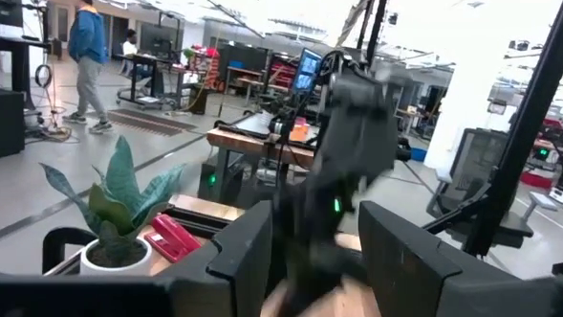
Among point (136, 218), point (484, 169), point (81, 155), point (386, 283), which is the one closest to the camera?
point (386, 283)

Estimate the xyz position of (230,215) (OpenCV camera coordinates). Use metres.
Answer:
(-0.130, 0.146, 0.808)

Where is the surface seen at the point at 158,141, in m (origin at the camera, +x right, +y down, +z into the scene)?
(-1.615, -0.225, 4.123)

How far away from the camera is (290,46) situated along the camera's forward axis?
5.123 m

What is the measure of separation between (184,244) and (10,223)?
213.3 centimetres

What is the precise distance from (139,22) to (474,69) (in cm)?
530.6

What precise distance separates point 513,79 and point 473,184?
10.228 feet

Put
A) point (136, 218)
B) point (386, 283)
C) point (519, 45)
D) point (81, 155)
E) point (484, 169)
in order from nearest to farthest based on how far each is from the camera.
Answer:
point (386, 283) → point (136, 218) → point (484, 169) → point (81, 155) → point (519, 45)

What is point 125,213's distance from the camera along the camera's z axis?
434 mm

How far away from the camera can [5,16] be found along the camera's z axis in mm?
3336

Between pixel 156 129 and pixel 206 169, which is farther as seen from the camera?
pixel 156 129

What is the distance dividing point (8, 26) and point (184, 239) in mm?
4171

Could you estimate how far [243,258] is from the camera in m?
0.065

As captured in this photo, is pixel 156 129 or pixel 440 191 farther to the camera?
pixel 156 129

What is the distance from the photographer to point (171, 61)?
5.316 m

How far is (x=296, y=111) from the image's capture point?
168.8 cm

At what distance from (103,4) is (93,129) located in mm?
2463

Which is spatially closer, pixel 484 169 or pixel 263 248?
pixel 263 248

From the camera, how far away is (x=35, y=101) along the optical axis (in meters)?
3.716

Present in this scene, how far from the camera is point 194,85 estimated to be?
5370 millimetres

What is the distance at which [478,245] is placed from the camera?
0.623 metres

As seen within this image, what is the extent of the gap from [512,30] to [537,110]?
15.306 ft

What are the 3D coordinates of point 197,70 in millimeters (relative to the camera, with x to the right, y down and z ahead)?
(-1422, -1493, 5322)
